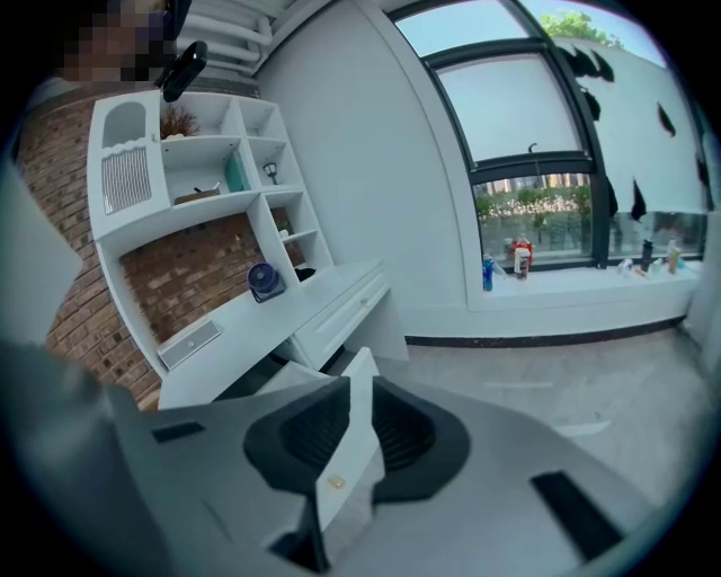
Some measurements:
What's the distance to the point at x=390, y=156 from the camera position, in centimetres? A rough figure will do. Maybe 73 centimetres.
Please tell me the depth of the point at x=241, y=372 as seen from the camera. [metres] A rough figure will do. The point at x=241, y=372 sits about 0.30 metres away.
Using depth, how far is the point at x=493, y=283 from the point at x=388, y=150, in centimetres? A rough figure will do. Roughly 98 centimetres in a straight line.
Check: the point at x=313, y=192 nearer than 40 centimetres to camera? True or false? false
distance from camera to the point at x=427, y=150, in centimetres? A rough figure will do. The depth is 65 centimetres.
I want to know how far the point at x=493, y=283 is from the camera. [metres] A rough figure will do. I'd say 0.91 metres.
